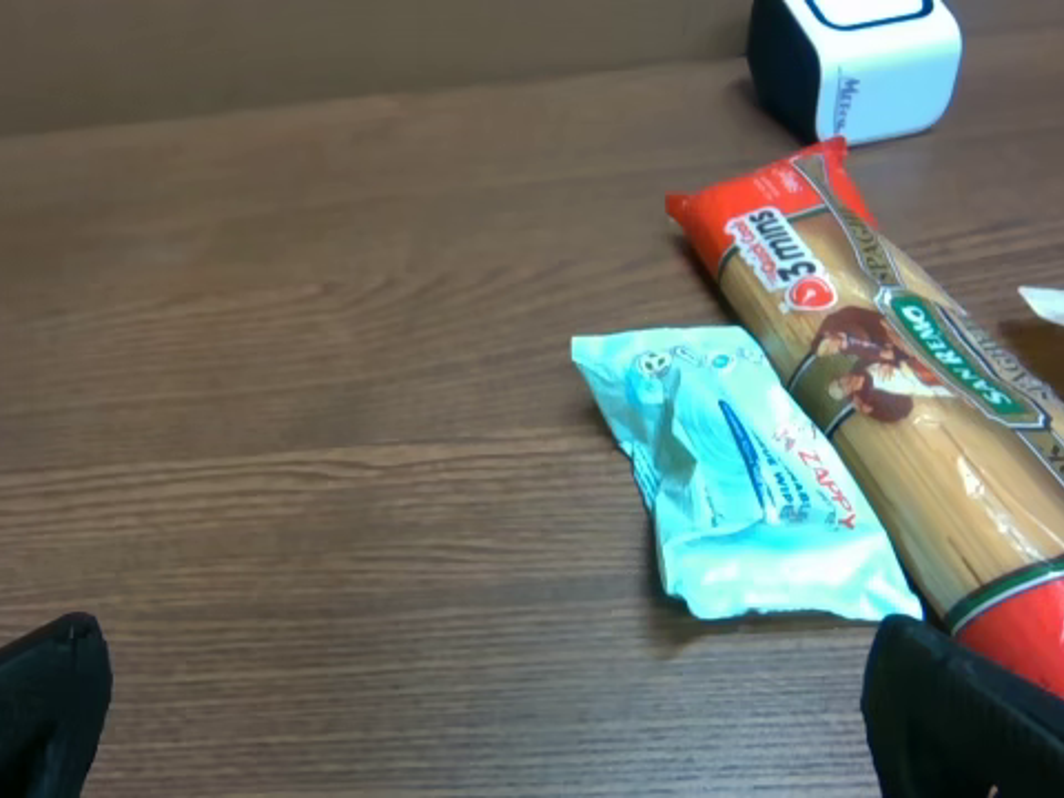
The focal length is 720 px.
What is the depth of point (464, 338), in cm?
35.6
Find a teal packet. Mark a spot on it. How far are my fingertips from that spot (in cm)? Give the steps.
Where the fingertips would meet: at (465, 656), depth ≈ 9.5 cm
Teal packet: at (772, 539), depth ≈ 23.4 cm
Ahead = object depth − fingertip depth = 23.4 − 9.5 = 13.9 cm
Right of the fingertips ≈ 9.9 cm
Down from the fingertips ≈ 1.1 cm
Total distance = √(ahead² + right² + down²) = √(13.9² + 9.9² + 1.1²) = 17.1 cm
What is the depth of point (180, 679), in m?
0.245
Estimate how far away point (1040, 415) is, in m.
0.248
